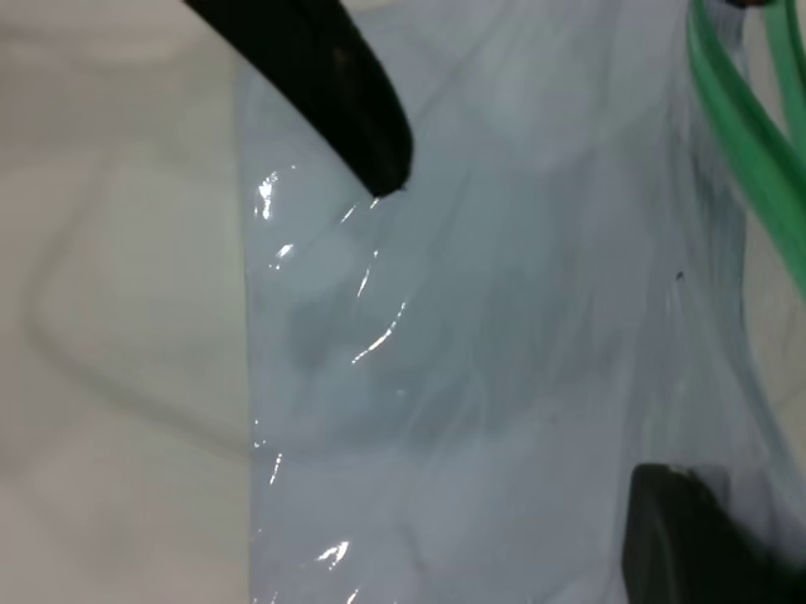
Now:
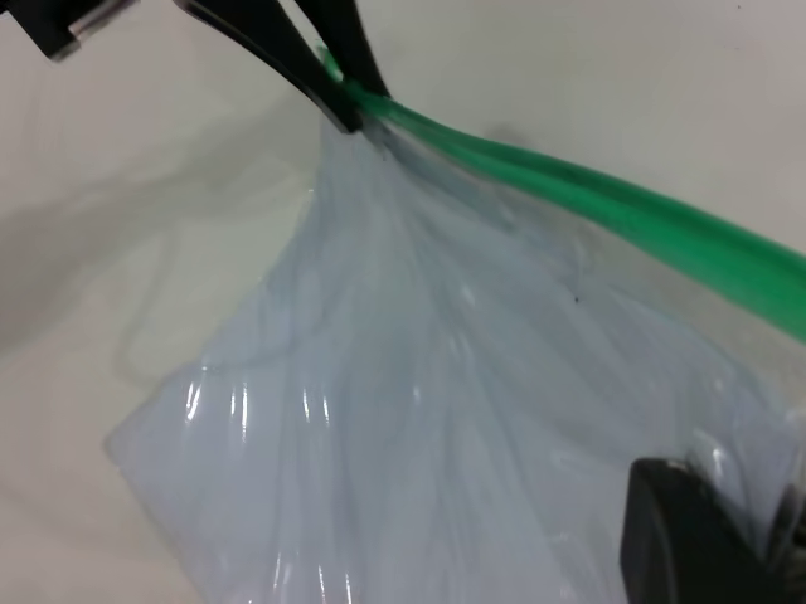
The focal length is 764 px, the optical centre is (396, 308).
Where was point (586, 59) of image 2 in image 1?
out of view
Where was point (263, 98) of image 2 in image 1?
out of view
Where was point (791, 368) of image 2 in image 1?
out of view
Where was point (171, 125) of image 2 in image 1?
out of view
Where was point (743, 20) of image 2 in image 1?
out of view
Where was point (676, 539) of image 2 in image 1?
on the gripper
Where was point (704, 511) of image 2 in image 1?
on the gripper
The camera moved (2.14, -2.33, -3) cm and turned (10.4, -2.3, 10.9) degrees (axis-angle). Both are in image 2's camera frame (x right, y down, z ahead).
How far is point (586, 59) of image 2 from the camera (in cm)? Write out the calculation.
In image 1: out of view, so can't triangulate
Estimated depth ~ 39.1 cm
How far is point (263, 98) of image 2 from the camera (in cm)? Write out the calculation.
In image 1: out of view, so can't triangulate
Estimated depth ~ 45.6 cm
